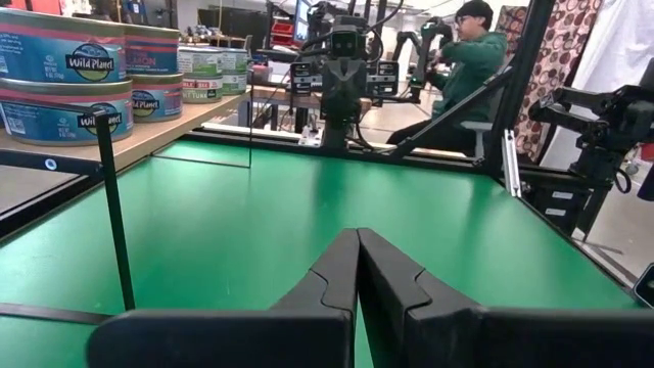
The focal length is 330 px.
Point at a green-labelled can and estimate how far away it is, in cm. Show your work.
Pixel: (198, 59)
Edge pixels: (199, 47), (199, 77)
Size in the image = 77 - 47 = 30 px
True size ≈ 3.6 cm
Distance from the camera = focal length * true size / size in the image = 330 * 3.6 / 30 = 39.6 cm
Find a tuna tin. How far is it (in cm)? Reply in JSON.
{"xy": [57, 49], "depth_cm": 21.1}
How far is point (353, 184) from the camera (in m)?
0.618
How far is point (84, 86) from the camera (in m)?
0.224
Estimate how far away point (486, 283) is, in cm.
38.1
